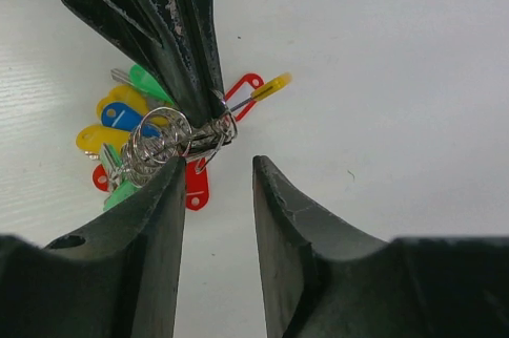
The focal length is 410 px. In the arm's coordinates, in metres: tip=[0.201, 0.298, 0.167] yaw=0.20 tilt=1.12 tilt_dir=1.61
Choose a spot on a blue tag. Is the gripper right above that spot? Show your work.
Blue tag: pixel (118, 115)
Going straight down, the gripper lands at: (151, 181)
Offset right in the picture ≈ -0.027 m
Offset up in the picture ≈ 0.043 m
Picture right, in the arm's axes = (cos(yaw), sin(yaw)) = (cos(0.20), sin(0.20)) = (0.980, 0.199)
Picture up, in the arm's axes = (-sin(yaw), cos(yaw)) = (-0.199, 0.980)
Move = offset right × picture right + offset up × picture up = -0.027 × (0.980, 0.199) + 0.043 × (-0.199, 0.980) = (-0.035, 0.037) m
Target = tip + move = (0.201, 0.298) + (-0.035, 0.037) = (0.166, 0.335) m
Length of the move = √((-0.035)² + 0.037²) = 0.051 m
Lined up (within 0.02 m)? 0.051 ≥ 0.02, so no
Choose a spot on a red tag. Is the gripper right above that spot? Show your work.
Red tag: pixel (196, 181)
Going straight down, the gripper lands at: (151, 181)
Offset right in the picture ≈ 0.033 m
Offset up in the picture ≈ 0.001 m
Picture right, in the arm's axes = (cos(yaw), sin(yaw)) = (cos(0.20), sin(0.20)) = (0.980, 0.199)
Picture up, in the arm's axes = (-sin(yaw), cos(yaw)) = (-0.199, 0.980)
Move = offset right × picture right + offset up × picture up = 0.033 × (0.980, 0.199) + 0.001 × (-0.199, 0.980) = (0.032, 0.008) m
Target = tip + move = (0.201, 0.298) + (0.032, 0.008) = (0.233, 0.306) m
Length of the move = √(0.032² + 0.008²) = 0.033 m
Lined up (within 0.02 m)? 0.033 ≥ 0.02, so no
